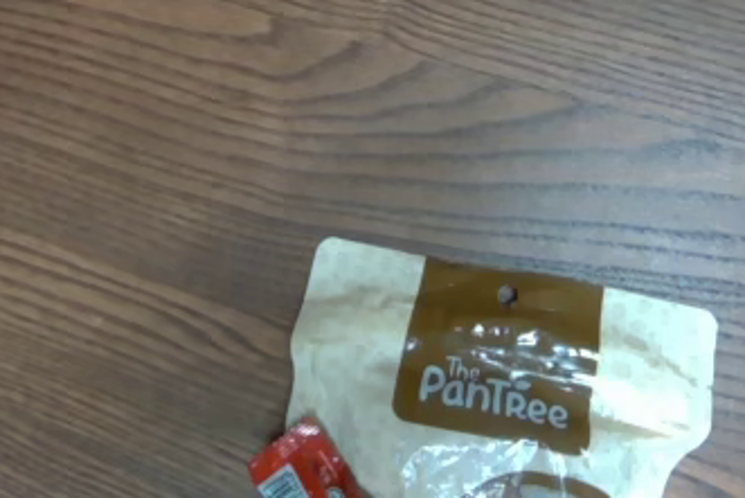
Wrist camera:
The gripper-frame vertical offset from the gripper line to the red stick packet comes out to 14.1 cm down.
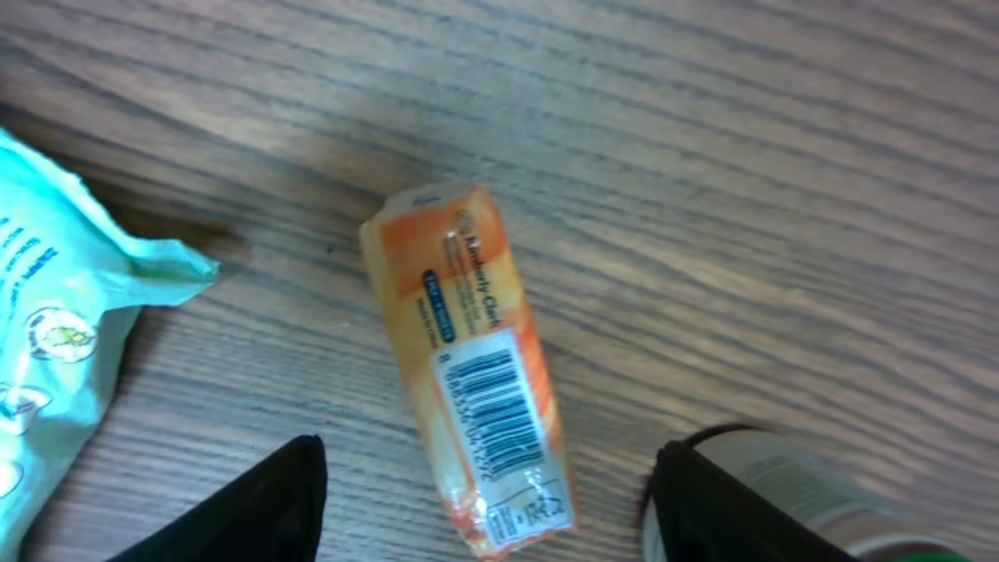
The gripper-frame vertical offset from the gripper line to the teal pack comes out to 3.2 cm up.
